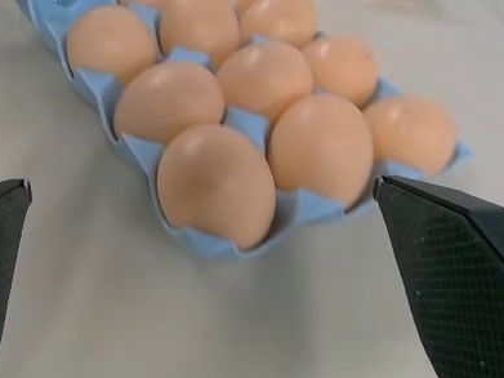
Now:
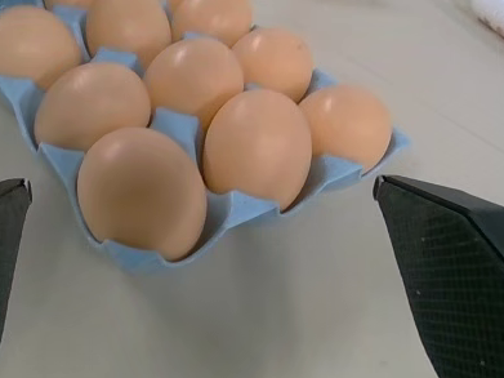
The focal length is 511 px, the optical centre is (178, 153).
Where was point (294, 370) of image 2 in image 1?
[350, 362]
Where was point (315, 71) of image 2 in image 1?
[380, 80]
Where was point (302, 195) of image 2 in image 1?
[364, 198]
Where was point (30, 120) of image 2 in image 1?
[110, 113]
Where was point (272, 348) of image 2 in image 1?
[330, 340]
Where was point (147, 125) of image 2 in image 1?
[221, 122]
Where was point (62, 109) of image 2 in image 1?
[142, 102]
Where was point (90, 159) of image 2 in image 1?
[170, 151]
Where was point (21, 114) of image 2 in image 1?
[103, 106]
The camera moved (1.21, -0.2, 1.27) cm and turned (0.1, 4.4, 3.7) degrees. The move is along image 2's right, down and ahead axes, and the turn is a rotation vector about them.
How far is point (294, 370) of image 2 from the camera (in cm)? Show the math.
Match in image 1: (350, 362)
Lens distortion: small
With the camera's turn undone = (350, 362) rotated by (-0.1, -4.4, -3.7) degrees = (320, 348)
Disparity in x = 320 - 294 = 26 px
Pixels from centre = 320 - 178 = 142 px
Depth = (focal length · move right - pixels from centre · move ahead) / disparity = (511 · 1.21 - 142 · 1.27) / 26 = (618.31 - 180.34) / 26 = 437.97 / 26 = 16.8 cm
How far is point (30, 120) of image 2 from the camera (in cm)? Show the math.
Match in image 1: (110, 113)
Lens distortion: small
With the camera's turn undone = (110, 113) rotated by (-0.1, -4.4, -3.7) degrees = (67, 119)
Disparity in x = 67 - 30 = 37 px
Pixels from centre = 67 - 178 = -111 px
Depth = (focal length · move right - pixels from centre · move ahead) / disparity = (511 · 1.21 - (-111) · 1.27) / 37 = (618.31 - (-140.97)) / 37 = 759.28 / 37 = 20.5 cm
